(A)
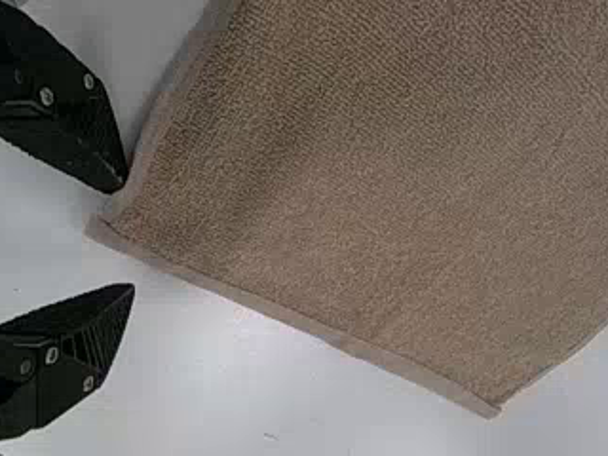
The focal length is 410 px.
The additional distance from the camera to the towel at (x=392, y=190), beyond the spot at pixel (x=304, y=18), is 5.6 cm.
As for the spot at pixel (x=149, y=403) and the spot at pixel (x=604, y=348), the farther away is the spot at pixel (x=604, y=348).
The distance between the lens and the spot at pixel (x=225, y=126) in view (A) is 21.8 cm.
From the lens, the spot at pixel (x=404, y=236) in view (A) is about 27.4 cm away.
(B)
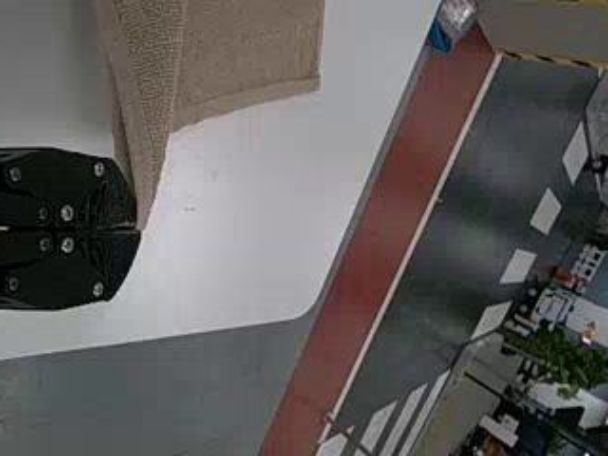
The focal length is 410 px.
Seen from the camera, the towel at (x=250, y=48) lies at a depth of 33.5 cm.
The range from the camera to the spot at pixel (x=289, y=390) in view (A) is 29.2 cm.
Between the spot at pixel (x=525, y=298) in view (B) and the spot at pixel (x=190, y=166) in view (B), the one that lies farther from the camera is the spot at pixel (x=525, y=298) in view (B).
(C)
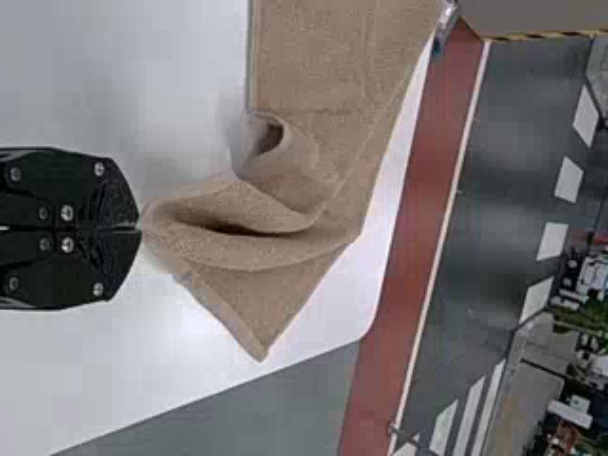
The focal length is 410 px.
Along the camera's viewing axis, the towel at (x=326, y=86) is 42.8 cm out.
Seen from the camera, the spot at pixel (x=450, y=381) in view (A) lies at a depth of 33.1 cm.
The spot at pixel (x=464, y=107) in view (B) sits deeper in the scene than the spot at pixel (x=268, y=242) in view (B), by 227.6 cm.
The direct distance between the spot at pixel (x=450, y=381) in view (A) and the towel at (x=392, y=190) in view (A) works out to 17.2 cm.
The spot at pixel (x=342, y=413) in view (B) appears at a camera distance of 344.4 cm.
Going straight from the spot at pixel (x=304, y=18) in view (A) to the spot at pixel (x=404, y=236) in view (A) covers 14.6 cm.
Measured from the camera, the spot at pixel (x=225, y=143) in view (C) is 36.6 cm away.
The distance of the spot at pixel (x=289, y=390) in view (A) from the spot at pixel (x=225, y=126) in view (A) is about 18.8 cm.
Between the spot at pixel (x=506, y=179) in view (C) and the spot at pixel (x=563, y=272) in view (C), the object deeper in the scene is the spot at pixel (x=563, y=272) in view (C).
